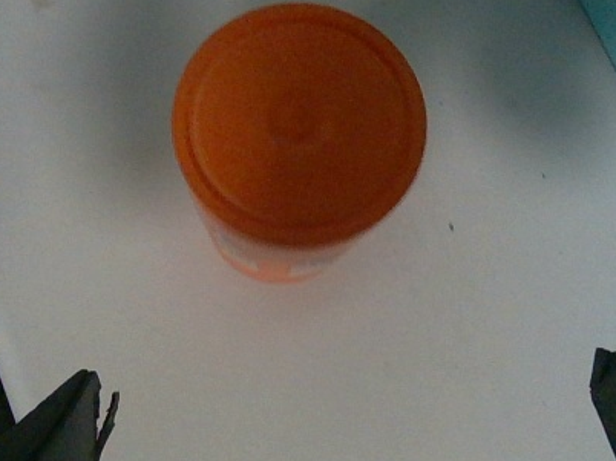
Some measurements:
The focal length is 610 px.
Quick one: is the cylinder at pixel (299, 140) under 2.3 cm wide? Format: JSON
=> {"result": false}
